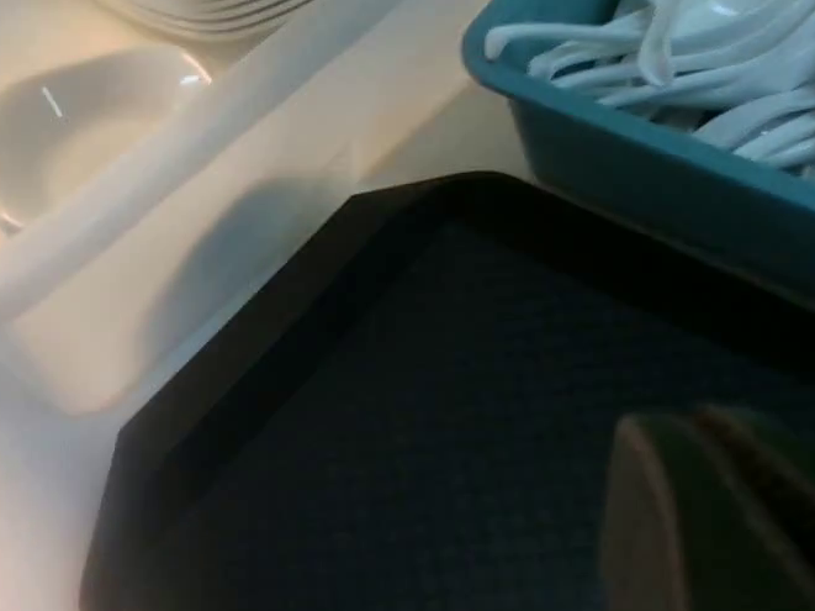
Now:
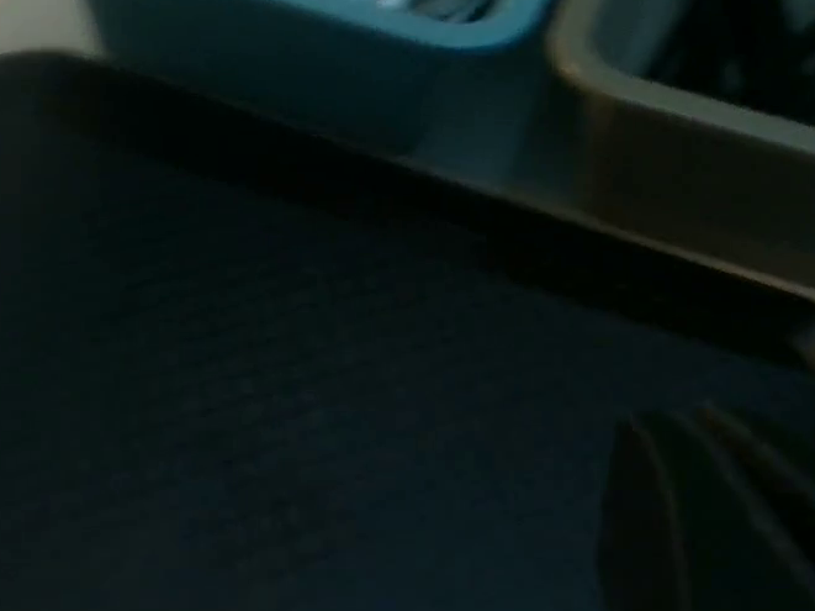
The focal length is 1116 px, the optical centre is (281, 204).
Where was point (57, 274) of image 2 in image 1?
[488, 401]
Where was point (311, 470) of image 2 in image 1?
out of view
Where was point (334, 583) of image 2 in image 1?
out of view
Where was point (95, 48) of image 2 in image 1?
[531, 174]
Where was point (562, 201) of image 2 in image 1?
out of view
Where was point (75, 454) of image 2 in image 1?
[501, 578]
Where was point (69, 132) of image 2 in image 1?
[502, 261]
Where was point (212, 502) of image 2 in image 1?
out of view
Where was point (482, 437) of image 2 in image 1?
out of view
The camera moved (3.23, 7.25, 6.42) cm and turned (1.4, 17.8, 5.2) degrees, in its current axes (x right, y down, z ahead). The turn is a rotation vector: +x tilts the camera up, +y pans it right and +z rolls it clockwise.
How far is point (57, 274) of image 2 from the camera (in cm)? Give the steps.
In image 1: (488, 401)
Lens distortion: small
With the camera's turn undone = (488, 401) rotated by (-1.4, -17.8, -5.2) degrees = (157, 423)
Shift in y = 423 − 274 = 149 px
Pixels from centre = 423 − 204 = 219 px
Depth = (focal length × move down − pixels from centre × move ahead) ÷ shift = (1116 × 7.25 − 219 × 6.42) ÷ 149 = (8091 − 1405.98) ÷ 149 = 6685.02 ÷ 149 = 44.9 cm
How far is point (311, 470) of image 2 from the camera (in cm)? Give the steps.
In image 1: out of view, so can't triangulate
Estimated depth ≈ 39.2 cm
